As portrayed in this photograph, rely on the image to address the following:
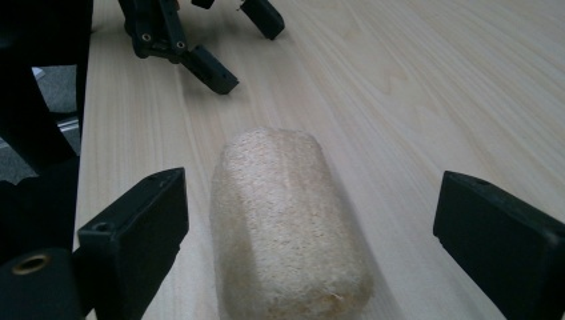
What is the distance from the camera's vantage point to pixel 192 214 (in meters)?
0.18

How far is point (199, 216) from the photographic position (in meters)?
0.18

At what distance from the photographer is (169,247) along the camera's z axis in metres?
0.08

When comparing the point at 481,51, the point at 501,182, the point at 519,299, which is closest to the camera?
the point at 519,299

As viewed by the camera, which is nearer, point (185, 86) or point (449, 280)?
point (449, 280)

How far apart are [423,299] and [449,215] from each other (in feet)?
0.27

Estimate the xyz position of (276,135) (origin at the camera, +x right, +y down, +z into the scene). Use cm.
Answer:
(-0.3, -1.1, 13.5)

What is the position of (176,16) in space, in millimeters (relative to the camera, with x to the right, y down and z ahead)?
(-75, -101, 204)

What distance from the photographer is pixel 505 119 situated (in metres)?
0.20

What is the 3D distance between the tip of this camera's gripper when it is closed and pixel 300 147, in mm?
28

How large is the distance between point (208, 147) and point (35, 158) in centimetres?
34.2

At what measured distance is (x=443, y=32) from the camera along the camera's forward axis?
0.870ft

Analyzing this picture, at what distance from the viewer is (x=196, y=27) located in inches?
11.99

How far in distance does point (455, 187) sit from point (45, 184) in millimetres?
351

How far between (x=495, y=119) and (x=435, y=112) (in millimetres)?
40

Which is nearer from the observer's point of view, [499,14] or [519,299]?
[519,299]

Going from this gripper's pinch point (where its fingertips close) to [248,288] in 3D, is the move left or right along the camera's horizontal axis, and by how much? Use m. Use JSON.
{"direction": "left", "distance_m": 0.021}

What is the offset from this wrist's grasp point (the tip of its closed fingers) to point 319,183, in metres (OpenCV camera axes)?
(0.008, 0.004, 0.016)

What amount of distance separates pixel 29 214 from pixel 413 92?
353 mm

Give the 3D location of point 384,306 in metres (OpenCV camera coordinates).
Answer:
(0.051, 0.073, 0.145)

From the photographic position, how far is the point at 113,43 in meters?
0.30

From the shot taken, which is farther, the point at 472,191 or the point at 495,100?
the point at 495,100

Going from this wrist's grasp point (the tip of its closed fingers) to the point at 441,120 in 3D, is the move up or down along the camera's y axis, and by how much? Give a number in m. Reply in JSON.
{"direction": "up", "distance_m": 0.035}

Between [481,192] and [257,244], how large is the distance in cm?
7.4

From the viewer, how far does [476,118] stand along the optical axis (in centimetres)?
20.7

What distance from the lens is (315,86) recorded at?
238 millimetres

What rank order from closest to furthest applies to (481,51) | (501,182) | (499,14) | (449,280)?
(449,280)
(501,182)
(481,51)
(499,14)
